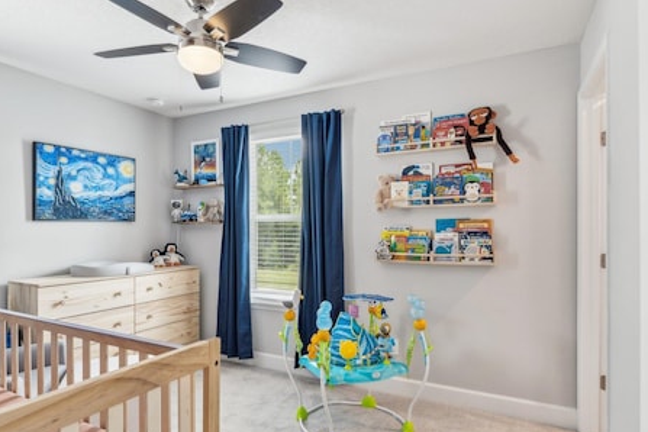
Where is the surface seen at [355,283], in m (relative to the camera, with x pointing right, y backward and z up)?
(0.25, -3.26, -0.55)

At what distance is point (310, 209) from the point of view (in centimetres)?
337

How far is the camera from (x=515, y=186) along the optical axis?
280cm

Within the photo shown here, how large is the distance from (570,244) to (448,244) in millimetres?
715

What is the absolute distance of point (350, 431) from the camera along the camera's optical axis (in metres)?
2.45

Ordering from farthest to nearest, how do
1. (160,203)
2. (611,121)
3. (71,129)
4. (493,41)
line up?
(160,203) > (71,129) > (493,41) > (611,121)

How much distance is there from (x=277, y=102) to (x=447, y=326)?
2.33 m

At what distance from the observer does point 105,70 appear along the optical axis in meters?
3.00

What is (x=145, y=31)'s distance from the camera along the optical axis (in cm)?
242

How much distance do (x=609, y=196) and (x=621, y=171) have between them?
0.66ft

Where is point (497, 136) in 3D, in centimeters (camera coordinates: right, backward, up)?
(113, -280, 51)

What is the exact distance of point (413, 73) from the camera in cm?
315

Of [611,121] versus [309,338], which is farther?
[309,338]

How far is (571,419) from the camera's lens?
8.48ft

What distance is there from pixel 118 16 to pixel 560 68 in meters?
2.67

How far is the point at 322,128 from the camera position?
336cm

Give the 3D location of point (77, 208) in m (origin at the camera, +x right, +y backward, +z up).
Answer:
(-2.07, -3.28, 0.06)

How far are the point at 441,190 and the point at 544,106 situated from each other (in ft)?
2.63

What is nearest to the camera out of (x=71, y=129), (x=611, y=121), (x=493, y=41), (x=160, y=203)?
(x=611, y=121)

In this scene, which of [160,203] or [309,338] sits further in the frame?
[160,203]

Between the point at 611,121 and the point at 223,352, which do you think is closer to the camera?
the point at 611,121

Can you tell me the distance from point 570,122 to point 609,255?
1184mm

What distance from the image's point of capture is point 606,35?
1.92 m
